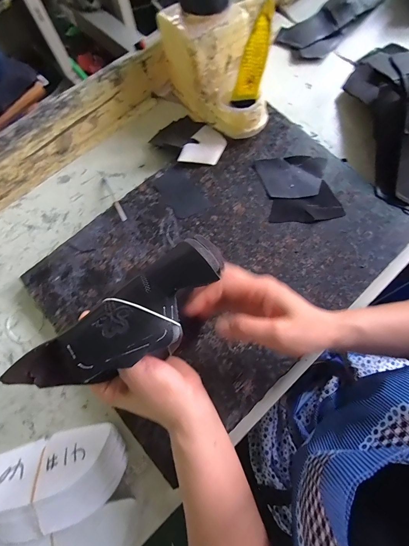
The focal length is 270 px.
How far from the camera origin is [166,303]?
25.0 centimetres

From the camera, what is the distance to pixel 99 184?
1.522ft

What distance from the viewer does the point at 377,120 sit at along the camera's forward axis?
0.419 meters

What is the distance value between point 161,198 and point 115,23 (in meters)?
1.390

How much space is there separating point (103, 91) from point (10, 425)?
526mm

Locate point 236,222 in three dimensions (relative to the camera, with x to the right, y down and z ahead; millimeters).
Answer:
(51, -79, 415)

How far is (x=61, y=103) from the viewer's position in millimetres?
436

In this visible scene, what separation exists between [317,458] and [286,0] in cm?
83.5

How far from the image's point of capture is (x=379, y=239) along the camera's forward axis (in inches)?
15.29

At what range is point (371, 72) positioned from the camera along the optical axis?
42.5 cm

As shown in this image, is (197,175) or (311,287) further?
(197,175)

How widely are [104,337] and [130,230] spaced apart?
223mm

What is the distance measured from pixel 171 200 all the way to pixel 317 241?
234 millimetres

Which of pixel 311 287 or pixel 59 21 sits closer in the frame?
pixel 311 287

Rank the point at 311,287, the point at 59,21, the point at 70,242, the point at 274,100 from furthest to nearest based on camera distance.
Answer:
the point at 59,21
the point at 274,100
the point at 70,242
the point at 311,287

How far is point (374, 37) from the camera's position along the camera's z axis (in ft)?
1.772

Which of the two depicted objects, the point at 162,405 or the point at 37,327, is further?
the point at 37,327

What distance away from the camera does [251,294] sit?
0.258 meters

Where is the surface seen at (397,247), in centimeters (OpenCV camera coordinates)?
(28.5, -3.7, 38.6)

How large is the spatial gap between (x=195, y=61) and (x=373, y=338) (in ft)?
1.427

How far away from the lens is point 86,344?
23.0 centimetres

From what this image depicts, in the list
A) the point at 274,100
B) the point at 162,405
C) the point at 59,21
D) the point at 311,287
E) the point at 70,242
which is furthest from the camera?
the point at 59,21

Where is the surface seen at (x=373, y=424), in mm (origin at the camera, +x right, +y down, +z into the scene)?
(164, 147, 256)
